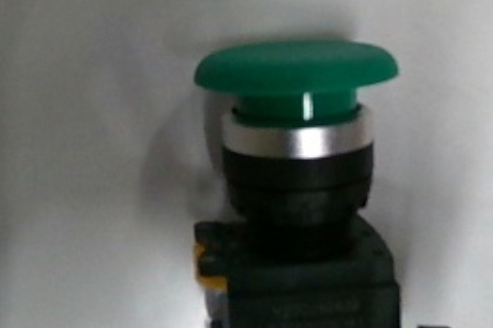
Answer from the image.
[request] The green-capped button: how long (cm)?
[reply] 3.2 centimeters
